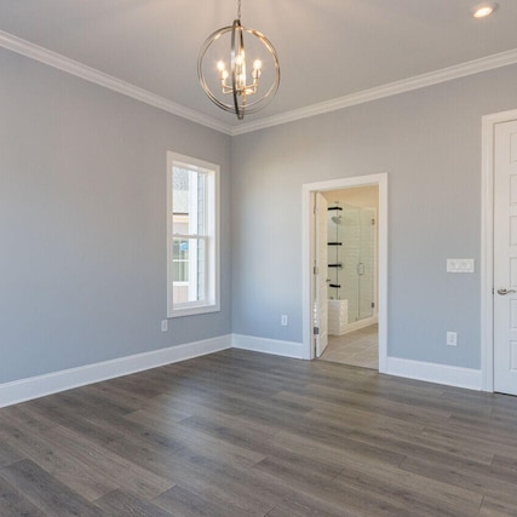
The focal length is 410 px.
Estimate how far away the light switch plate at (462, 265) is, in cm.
373.0
